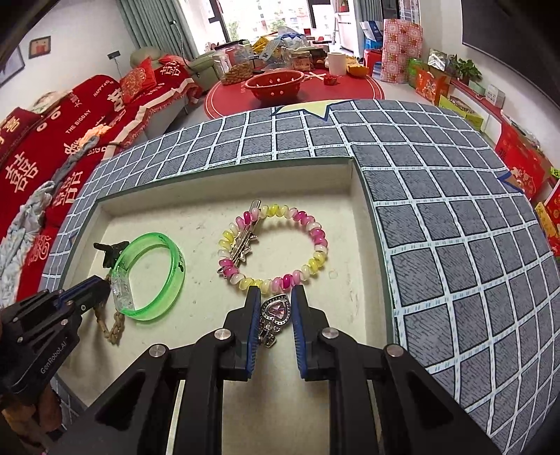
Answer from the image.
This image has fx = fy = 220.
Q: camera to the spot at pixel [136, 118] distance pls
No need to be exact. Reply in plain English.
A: The distance between the lens and the spot at pixel [136, 118] is 99 centimetres.
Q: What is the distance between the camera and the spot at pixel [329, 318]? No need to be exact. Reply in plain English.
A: From the viewpoint of this photo, the spot at pixel [329, 318] is 12 centimetres away.
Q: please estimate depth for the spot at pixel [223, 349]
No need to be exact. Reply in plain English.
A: From the lens, the spot at pixel [223, 349] is about 7 centimetres away.
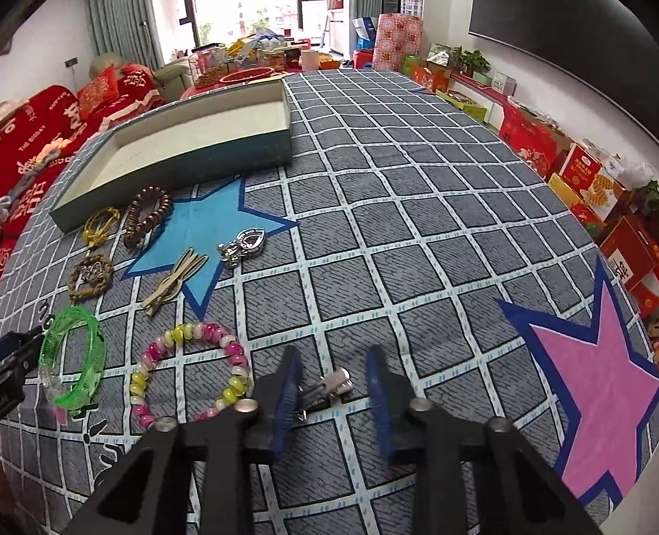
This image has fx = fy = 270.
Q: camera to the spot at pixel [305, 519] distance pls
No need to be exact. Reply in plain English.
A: The distance between the lens and the spot at pixel [305, 519] is 8 centimetres.
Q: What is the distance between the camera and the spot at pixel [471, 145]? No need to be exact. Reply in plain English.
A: From the viewpoint of this photo, the spot at pixel [471, 145] is 26 centimetres away.
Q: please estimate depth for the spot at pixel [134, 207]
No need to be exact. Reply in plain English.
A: From the lens, the spot at pixel [134, 207] is about 18 centimetres away.
